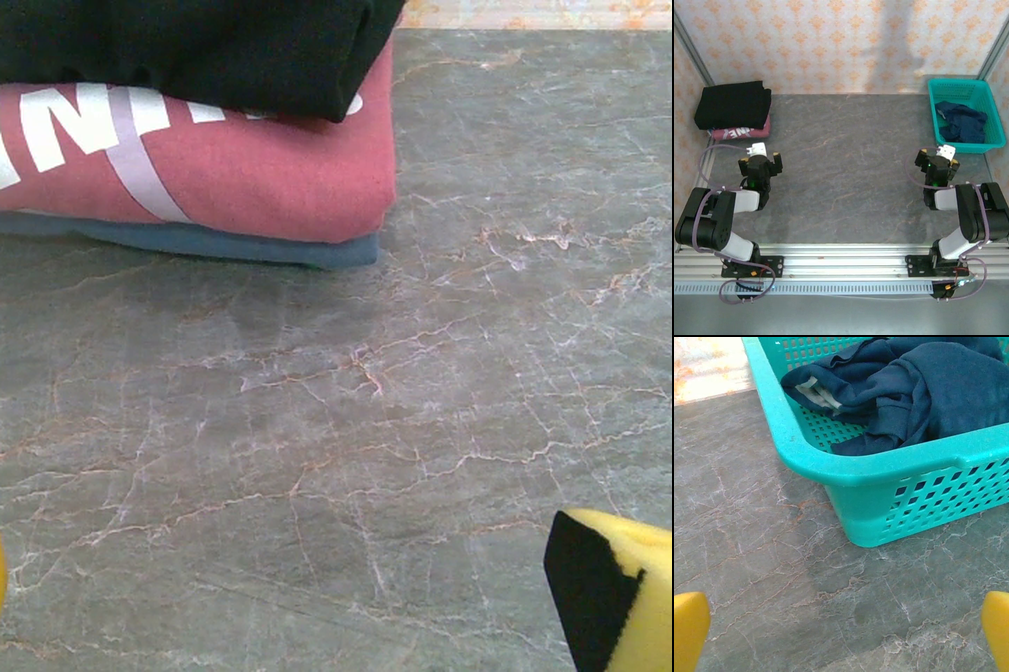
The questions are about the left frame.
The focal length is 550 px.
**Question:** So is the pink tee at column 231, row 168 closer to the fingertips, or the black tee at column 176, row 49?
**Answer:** Go with the pink tee.

